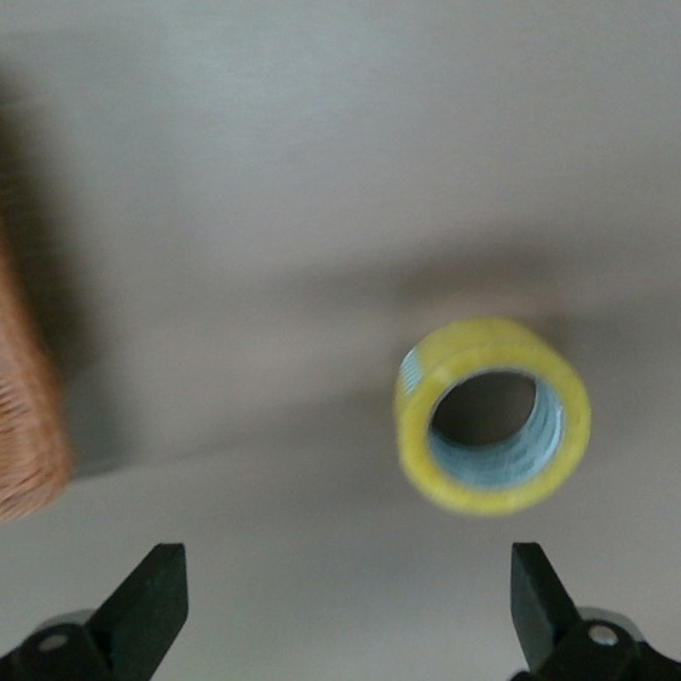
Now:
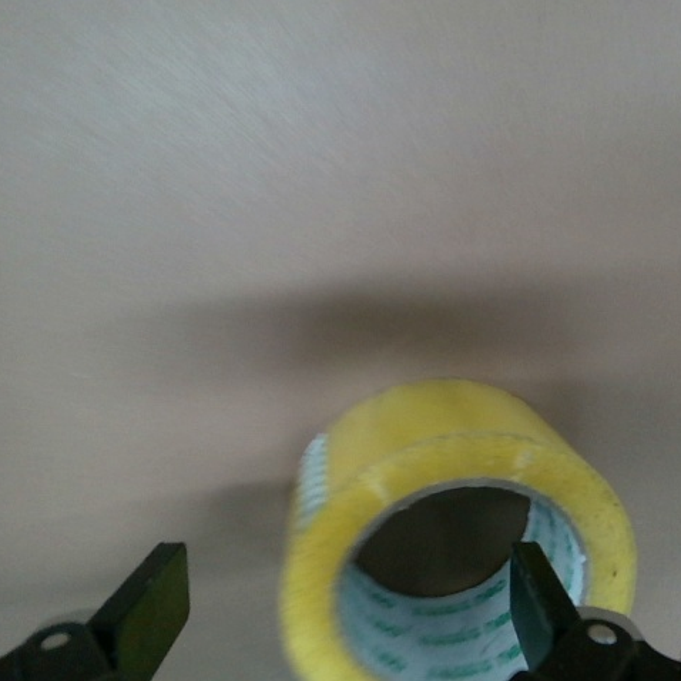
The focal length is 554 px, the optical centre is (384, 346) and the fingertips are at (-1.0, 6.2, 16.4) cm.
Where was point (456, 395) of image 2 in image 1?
[490, 323]
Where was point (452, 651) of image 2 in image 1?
[490, 471]
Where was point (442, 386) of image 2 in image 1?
[482, 319]
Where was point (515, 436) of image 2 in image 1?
[522, 343]
